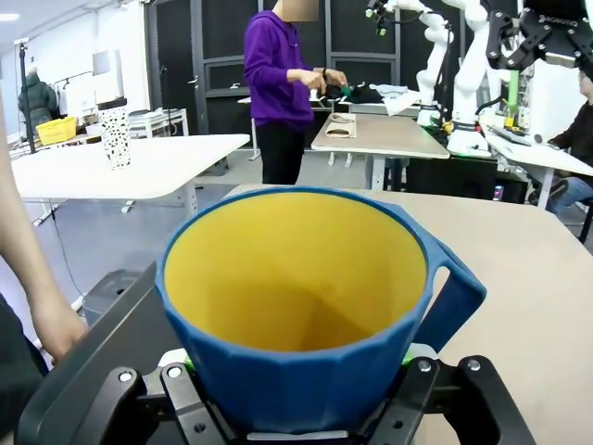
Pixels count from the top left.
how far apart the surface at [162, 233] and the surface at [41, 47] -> 16.6 ft
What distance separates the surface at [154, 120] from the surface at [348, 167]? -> 7.2 ft
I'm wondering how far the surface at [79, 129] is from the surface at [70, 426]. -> 10.7 ft
